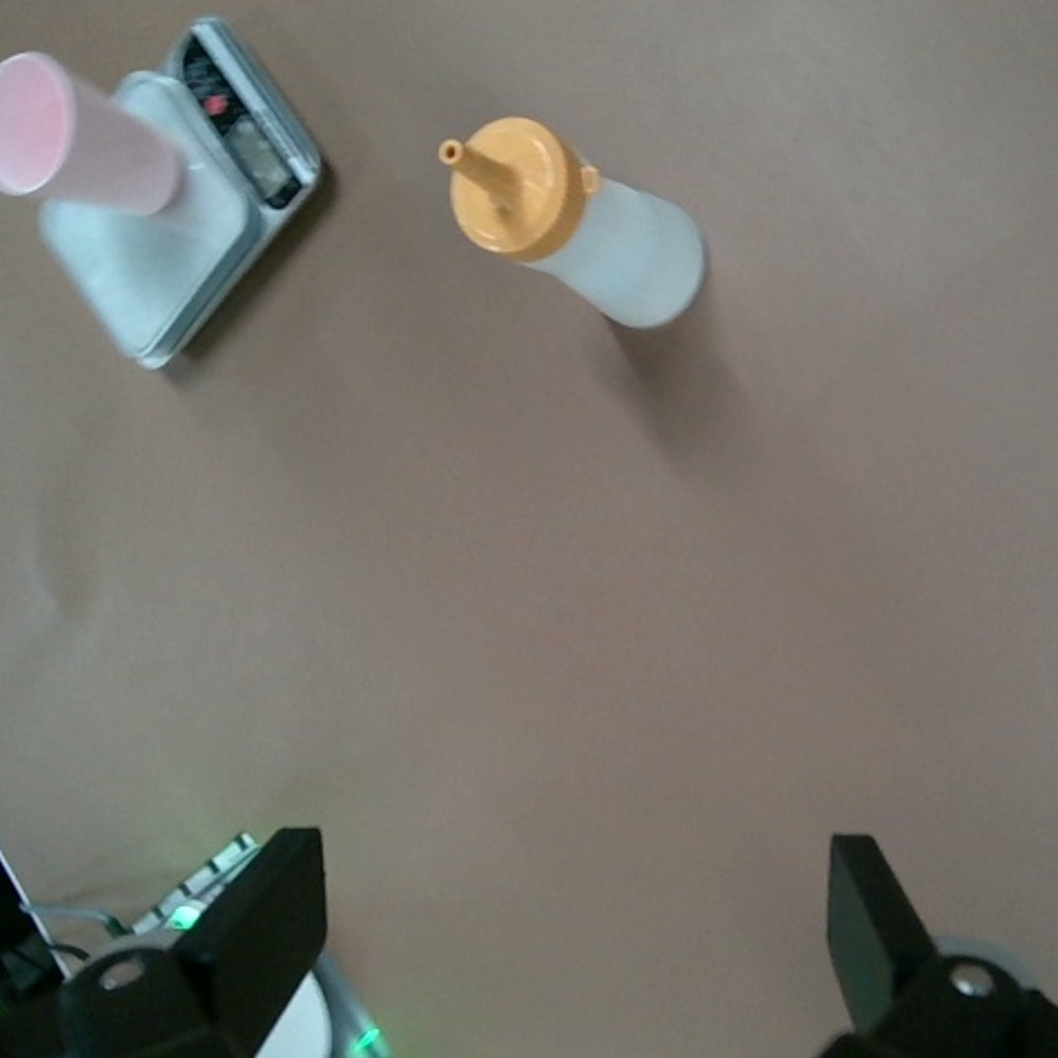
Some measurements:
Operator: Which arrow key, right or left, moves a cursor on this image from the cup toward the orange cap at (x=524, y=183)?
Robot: right
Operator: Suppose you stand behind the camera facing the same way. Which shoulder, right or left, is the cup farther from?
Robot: right
